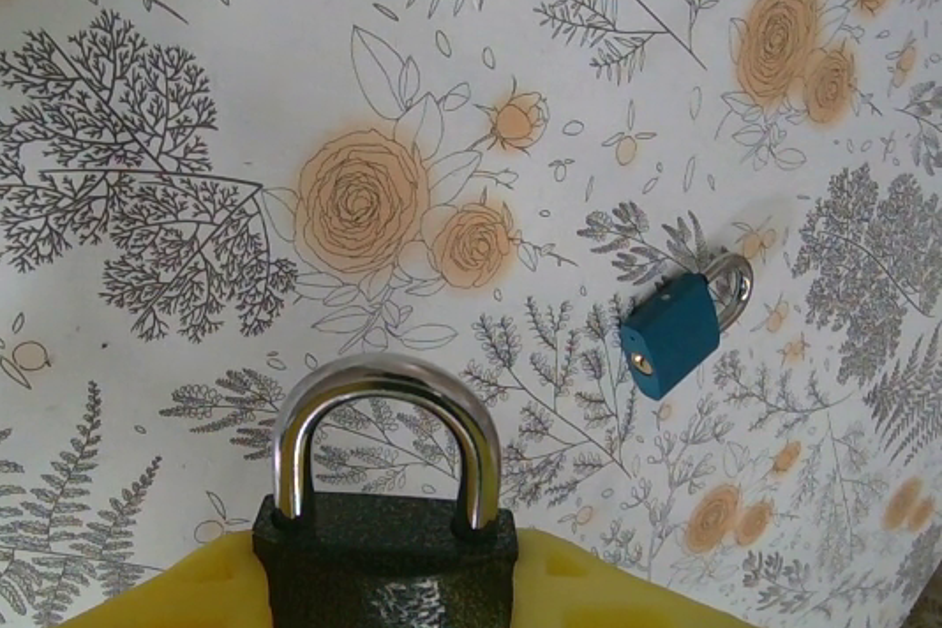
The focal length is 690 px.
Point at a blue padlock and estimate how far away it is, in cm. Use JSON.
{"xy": [672, 336], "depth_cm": 25.2}
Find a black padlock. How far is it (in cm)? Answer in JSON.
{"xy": [387, 577], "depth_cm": 8.1}
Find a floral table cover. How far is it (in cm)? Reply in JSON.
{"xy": [80, 112], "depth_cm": 14.8}
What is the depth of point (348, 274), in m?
0.193
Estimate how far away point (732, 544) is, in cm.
35.8
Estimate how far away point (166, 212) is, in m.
0.164
